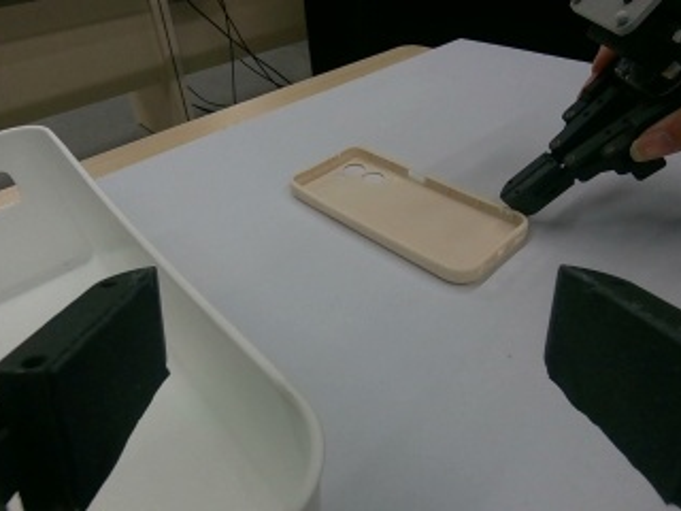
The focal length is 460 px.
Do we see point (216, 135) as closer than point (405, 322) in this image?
No

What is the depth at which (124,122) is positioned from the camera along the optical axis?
222.2 cm

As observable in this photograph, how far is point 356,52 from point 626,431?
1.596 meters

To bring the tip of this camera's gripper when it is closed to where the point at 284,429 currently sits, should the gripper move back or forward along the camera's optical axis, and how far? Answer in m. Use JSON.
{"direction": "forward", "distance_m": 0.026}

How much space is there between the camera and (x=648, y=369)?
0.073 m

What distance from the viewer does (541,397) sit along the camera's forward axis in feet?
0.727

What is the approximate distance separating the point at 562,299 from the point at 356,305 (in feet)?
0.601

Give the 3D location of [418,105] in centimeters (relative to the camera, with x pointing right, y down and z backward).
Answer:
(8.3, -16.1, -49.8)

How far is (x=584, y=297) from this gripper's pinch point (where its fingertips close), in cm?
4.9

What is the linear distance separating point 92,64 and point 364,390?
166.9cm

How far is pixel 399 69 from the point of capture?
0.588 meters

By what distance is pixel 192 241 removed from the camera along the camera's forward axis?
324 mm

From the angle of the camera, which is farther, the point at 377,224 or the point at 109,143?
the point at 109,143

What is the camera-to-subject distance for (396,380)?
23.0 centimetres

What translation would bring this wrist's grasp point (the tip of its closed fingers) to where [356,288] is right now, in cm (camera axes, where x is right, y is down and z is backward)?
(0.5, 1.2, -16.9)

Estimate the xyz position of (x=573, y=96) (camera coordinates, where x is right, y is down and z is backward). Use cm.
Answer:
(24.3, -16.6, -49.2)

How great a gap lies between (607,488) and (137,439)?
0.203 metres

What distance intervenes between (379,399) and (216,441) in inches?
3.10

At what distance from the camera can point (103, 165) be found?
1.538 feet

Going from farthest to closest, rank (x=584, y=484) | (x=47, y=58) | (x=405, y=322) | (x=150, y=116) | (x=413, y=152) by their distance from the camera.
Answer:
(x=150, y=116), (x=47, y=58), (x=413, y=152), (x=405, y=322), (x=584, y=484)

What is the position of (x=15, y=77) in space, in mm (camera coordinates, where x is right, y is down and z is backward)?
(-1004, -551, -1371)

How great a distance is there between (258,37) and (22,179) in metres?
1.736

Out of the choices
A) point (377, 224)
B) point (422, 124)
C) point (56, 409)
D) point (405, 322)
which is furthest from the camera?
point (422, 124)

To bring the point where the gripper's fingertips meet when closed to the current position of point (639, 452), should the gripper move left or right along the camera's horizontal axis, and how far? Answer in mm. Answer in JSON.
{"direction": "right", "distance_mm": 43}

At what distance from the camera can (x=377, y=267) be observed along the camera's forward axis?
0.298 metres

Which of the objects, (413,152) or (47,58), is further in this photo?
(47,58)

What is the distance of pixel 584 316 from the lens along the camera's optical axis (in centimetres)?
8.7
